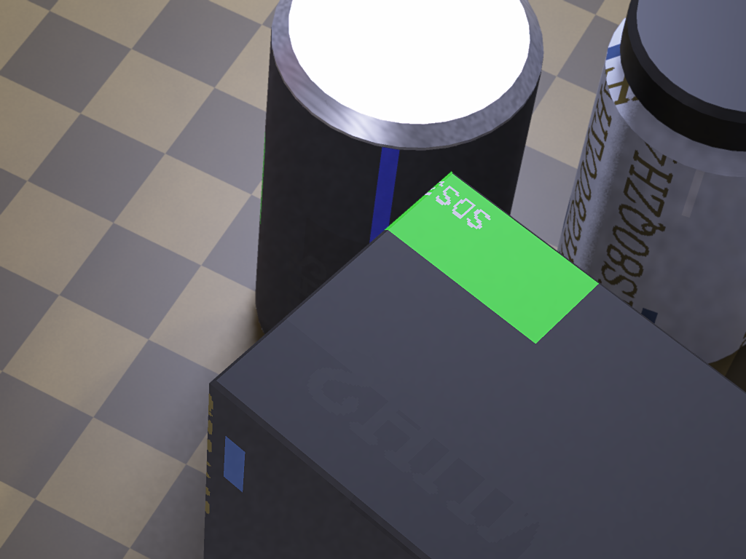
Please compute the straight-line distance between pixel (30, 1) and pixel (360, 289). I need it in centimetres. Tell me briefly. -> Around 34.2 cm.
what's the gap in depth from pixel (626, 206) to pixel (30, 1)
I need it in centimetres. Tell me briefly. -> The gap is 11.2 cm.
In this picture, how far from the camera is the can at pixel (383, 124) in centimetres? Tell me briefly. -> The camera is 52.6 cm from the can at pixel (383, 124).
